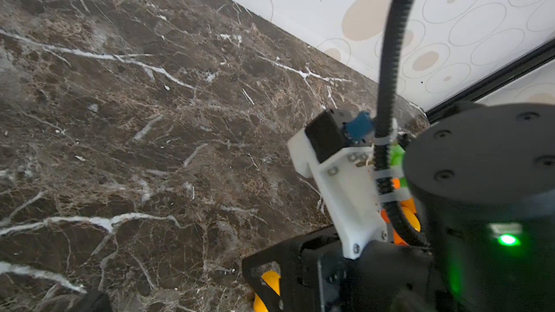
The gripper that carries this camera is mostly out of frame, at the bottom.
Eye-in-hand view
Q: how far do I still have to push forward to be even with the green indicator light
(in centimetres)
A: 0.7 cm.
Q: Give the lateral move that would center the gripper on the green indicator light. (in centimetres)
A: Right by 8.3 cm.
